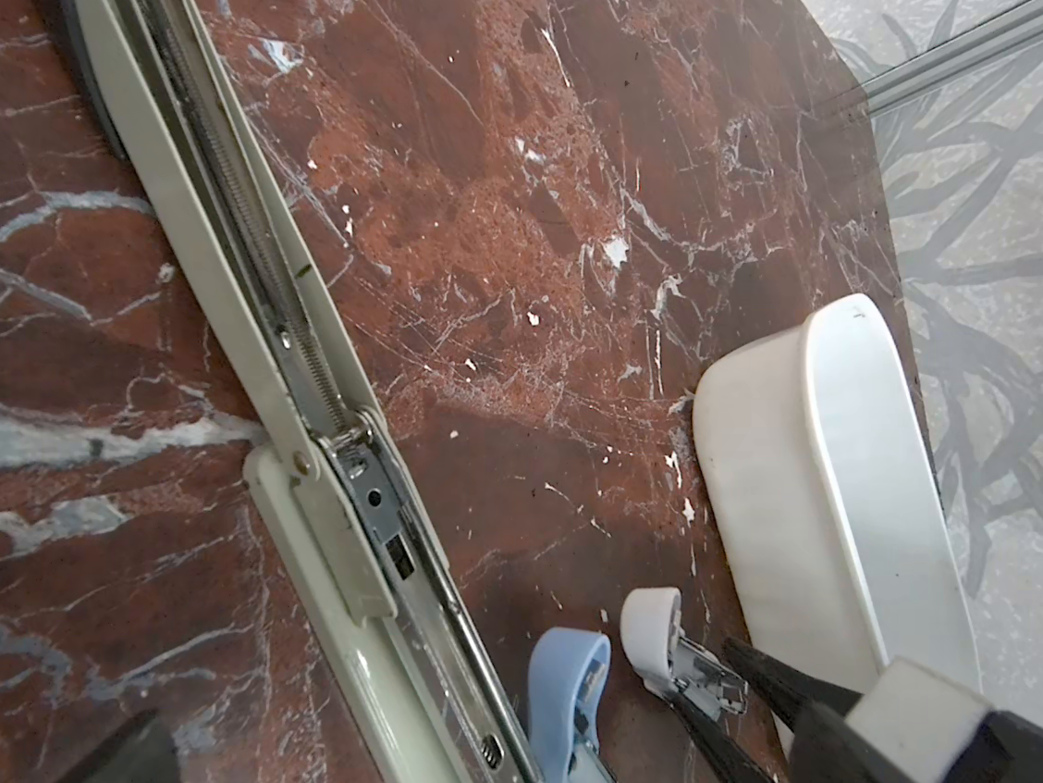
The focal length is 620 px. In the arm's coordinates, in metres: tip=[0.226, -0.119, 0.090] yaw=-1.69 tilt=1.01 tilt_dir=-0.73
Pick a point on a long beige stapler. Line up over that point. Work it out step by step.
Long beige stapler: pixel (250, 296)
Where the gripper would land: (246, 692)
Error right in the image ≈ -0.019 m
Error up in the image ≈ 0.083 m
Image right, in the arm's axes = (cos(yaw), sin(yaw)) = (cos(-1.69), sin(-1.69)) = (-0.119, -0.993)
Image up, in the arm's axes = (-sin(yaw), cos(yaw)) = (0.993, -0.119)
Move = error right · image right + error up · image up = -0.019 · (-0.119, -0.993) + 0.083 · (0.993, -0.119) = (0.085, 0.009) m
Target = tip + move = (0.226, -0.119) + (0.085, 0.009) = (0.311, -0.110) m
Distance to move = √(0.085² + 0.009²) = 0.085 m
Lined up before moving (within 0.02 m)? 0.085 ≥ 0.02, so no
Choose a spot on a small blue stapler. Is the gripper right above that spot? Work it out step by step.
Small blue stapler: pixel (578, 702)
Where the gripper would land: (246, 692)
Error right in the image ≈ 0.082 m
Error up in the image ≈ -0.006 m
Image right, in the arm's axes = (cos(yaw), sin(yaw)) = (cos(-1.69), sin(-1.69)) = (-0.119, -0.993)
Image up, in the arm's axes = (-sin(yaw), cos(yaw)) = (0.993, -0.119)
Move = error right · image right + error up · image up = 0.082 · (-0.119, -0.993) + (-0.006) · (0.993, -0.119) = (-0.016, -0.081) m
Target = tip + move = (0.226, -0.119) + (-0.016, -0.081) = (0.210, -0.200) m
Distance to move = √((-0.016)² + (-0.081)²) = 0.083 m
Lined up (within 0.02 m)? 0.083 ≥ 0.02, so no
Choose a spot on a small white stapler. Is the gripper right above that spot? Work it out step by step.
Small white stapler: pixel (654, 629)
Where the gripper would land: (246, 692)
Error right in the image ≈ 0.149 m
Error up in the image ≈ 0.009 m
Image right, in the arm's axes = (cos(yaw), sin(yaw)) = (cos(-1.69), sin(-1.69)) = (-0.119, -0.993)
Image up, in the arm's axes = (-sin(yaw), cos(yaw)) = (0.993, -0.119)
Move = error right · image right + error up · image up = 0.149 · (-0.119, -0.993) + 0.009 · (0.993, -0.119) = (-0.009, -0.149) m
Target = tip + move = (0.226, -0.119) + (-0.009, -0.149) = (0.217, -0.268) m
Distance to move = √((-0.009)² + (-0.149)²) = 0.149 m
Lined up (within 0.02 m)? 0.149 ≥ 0.02, so no
